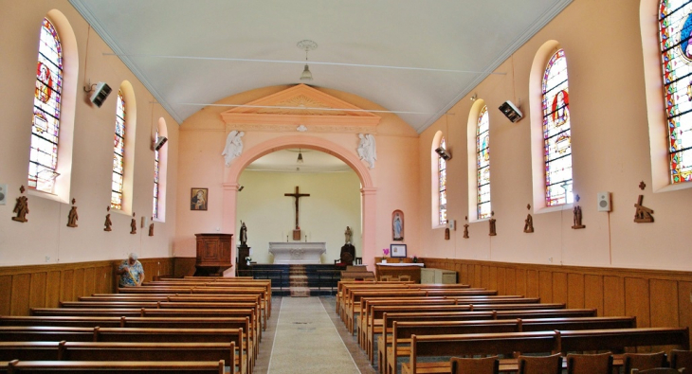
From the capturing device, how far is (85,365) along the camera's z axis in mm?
3223

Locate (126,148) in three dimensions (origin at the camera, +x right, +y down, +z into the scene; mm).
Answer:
(-4575, -810, 10945)

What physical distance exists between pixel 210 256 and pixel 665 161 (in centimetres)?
1038

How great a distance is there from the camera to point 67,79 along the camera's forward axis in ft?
26.8

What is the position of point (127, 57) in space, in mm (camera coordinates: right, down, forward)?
(-4214, -2505, 10125)

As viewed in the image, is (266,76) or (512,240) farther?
(266,76)

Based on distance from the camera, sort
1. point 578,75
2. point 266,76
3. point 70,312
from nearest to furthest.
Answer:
point 70,312, point 578,75, point 266,76

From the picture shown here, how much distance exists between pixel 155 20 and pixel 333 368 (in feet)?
22.2

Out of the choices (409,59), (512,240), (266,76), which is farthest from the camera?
(266,76)

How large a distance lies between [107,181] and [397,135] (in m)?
9.00

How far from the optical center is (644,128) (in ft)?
20.5

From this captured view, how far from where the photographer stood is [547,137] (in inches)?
348

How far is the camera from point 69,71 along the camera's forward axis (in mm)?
8180

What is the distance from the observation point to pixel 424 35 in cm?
1030

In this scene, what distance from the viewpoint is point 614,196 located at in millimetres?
6781

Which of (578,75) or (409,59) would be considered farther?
(409,59)

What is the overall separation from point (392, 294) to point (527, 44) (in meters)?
4.94

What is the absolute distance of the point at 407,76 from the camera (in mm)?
12742

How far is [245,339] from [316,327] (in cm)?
402

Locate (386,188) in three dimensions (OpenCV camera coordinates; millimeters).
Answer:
(1222, 58, 15930)

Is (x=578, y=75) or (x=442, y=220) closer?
(x=578, y=75)

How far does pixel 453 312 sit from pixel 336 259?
655 inches

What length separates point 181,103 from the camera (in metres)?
13.6
